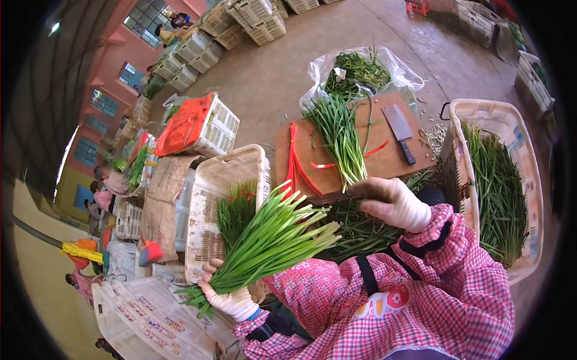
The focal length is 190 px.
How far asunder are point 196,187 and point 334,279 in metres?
0.872

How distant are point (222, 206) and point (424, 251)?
102.7 cm

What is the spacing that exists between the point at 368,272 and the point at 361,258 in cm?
8.1

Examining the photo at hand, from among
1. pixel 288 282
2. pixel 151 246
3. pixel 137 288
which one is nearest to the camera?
pixel 288 282

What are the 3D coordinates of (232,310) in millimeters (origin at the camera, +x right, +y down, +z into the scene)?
(-106, 284, 302)

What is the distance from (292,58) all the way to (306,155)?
1.537 metres

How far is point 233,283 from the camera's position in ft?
1.065

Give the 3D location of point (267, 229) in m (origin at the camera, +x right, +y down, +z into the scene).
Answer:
(-0.029, 0.107, 0.357)

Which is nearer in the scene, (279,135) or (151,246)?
(279,135)

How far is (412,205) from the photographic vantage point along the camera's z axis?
228 mm

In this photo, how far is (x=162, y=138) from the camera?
1.572 metres

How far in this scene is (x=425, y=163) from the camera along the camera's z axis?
508 millimetres

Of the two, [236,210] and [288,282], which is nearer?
[288,282]

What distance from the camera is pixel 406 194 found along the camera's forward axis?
0.232 m

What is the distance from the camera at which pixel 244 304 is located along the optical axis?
0.309m

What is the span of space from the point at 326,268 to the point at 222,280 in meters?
0.314

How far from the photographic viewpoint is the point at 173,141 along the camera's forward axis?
1283mm

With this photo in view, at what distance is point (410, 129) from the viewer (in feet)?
1.825

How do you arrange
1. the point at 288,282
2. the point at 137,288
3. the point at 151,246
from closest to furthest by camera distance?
the point at 288,282 → the point at 137,288 → the point at 151,246

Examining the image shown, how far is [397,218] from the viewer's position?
0.237 metres

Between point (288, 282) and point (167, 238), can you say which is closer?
point (288, 282)

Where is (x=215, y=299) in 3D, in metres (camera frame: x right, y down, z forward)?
(-0.144, 0.265, 0.311)

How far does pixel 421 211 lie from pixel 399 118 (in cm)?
52.3
